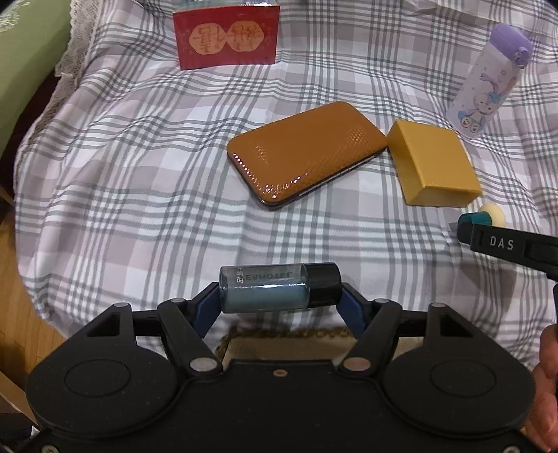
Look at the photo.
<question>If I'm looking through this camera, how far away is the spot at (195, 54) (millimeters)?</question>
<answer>~288mm</answer>
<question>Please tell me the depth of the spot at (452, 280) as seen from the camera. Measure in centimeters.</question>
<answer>~19.0cm</answer>
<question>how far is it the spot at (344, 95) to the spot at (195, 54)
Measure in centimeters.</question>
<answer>~21.2cm</answer>
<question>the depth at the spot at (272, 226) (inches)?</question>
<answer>~8.3in</answer>
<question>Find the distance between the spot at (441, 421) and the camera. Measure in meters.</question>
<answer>~0.034m</answer>
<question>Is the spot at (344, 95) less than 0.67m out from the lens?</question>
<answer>yes</answer>
